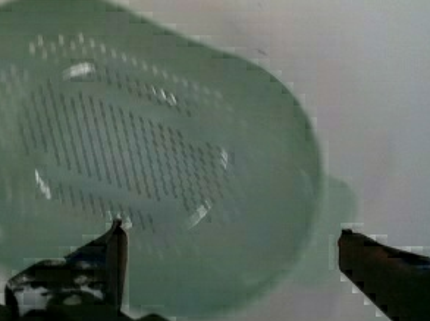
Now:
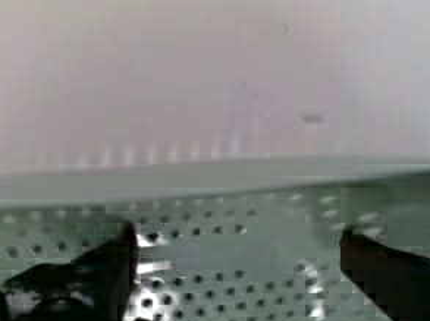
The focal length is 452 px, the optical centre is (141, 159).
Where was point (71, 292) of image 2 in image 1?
on the gripper
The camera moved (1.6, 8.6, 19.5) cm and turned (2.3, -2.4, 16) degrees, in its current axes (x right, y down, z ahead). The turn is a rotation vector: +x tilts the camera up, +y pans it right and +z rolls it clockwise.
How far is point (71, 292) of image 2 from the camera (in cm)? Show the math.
Same point in image 1: it moves with the camera, so can't triangulate
Depth ≈ 10.6 cm
